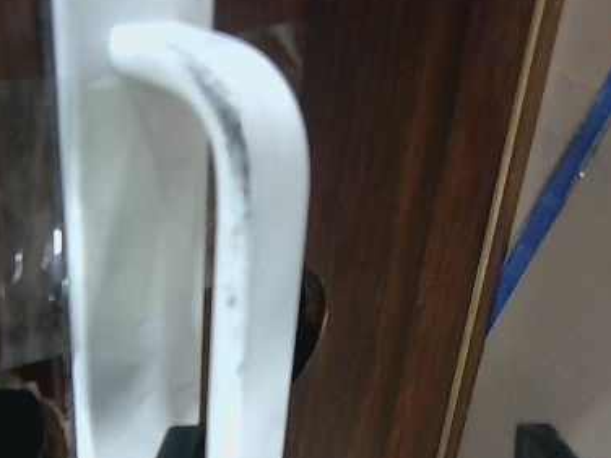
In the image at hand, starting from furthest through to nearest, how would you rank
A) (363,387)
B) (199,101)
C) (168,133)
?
1. (363,387)
2. (168,133)
3. (199,101)

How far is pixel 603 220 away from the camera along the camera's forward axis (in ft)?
0.783

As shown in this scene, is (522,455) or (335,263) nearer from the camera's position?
(522,455)

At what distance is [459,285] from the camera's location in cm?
25.0

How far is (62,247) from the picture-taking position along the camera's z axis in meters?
0.127

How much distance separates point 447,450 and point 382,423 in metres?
0.060

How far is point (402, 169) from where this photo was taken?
0.662 feet

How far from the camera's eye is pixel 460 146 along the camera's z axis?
22.0 cm

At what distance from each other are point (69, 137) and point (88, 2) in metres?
0.020

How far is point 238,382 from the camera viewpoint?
118 mm

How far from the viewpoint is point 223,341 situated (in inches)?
4.55

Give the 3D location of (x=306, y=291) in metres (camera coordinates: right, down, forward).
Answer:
(0.000, 0.016, 0.191)

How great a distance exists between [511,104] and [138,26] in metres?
0.144

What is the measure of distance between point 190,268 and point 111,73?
4.1 centimetres

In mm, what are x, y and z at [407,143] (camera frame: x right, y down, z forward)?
(26, -22, 199)

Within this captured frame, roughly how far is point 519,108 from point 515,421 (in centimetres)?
11.8

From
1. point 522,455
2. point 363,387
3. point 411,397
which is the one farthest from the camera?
point 411,397

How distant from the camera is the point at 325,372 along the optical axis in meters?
0.211

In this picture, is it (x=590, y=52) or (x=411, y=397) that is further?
(x=411, y=397)

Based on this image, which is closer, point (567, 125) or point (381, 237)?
point (381, 237)

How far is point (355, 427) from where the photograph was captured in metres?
0.235

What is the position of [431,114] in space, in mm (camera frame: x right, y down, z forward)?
(33, -30, 203)

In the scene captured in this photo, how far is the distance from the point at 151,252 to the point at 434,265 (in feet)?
0.391
